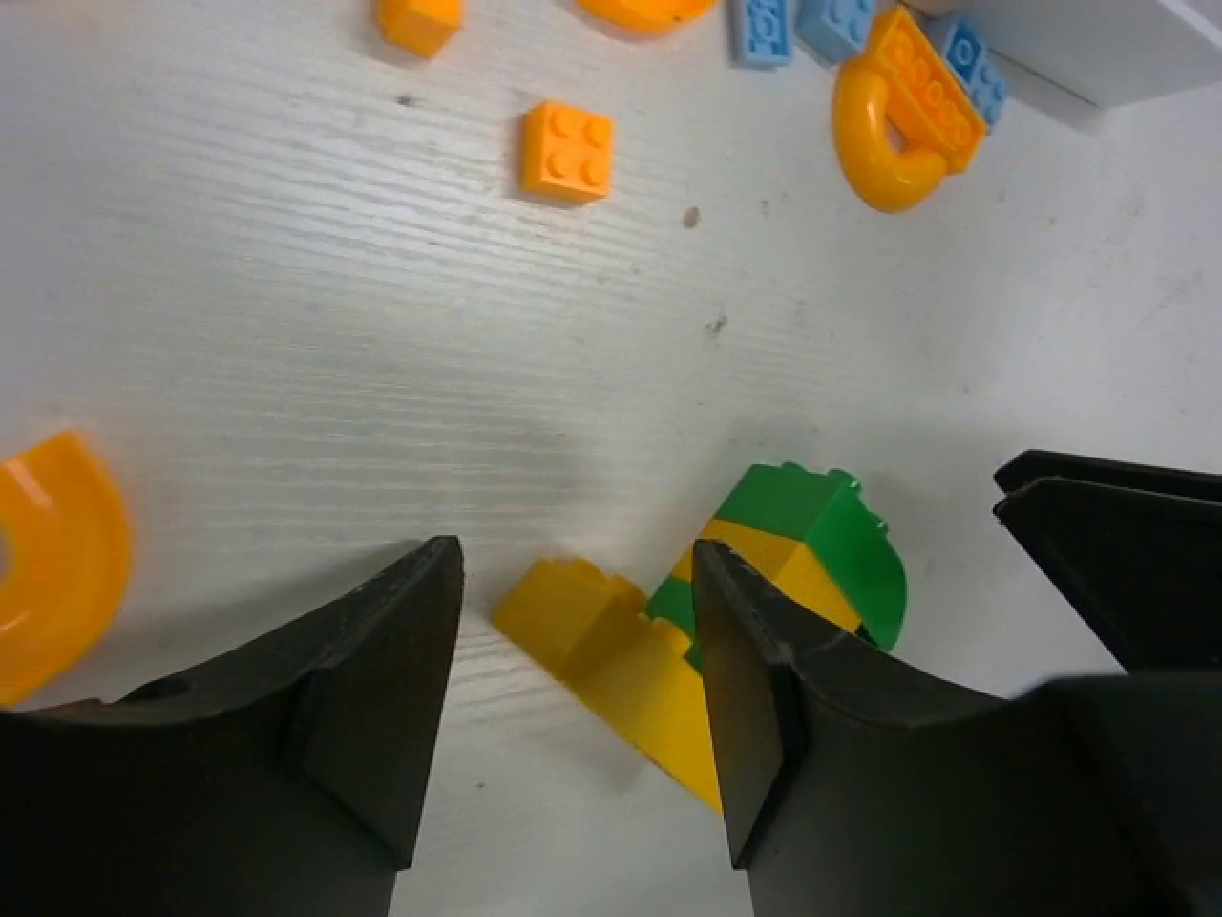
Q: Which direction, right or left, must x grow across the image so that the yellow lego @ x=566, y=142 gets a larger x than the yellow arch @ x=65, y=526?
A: right
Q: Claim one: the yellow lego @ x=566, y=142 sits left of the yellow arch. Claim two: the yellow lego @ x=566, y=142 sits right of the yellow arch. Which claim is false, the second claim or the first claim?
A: the first claim
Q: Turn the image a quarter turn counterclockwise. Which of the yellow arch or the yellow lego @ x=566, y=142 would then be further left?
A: the yellow lego
